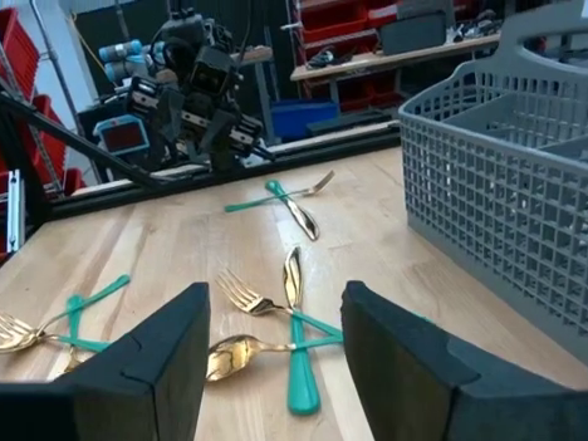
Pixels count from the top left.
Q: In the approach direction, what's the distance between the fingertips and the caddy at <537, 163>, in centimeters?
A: 15.7 centimeters
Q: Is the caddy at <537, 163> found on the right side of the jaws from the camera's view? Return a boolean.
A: true
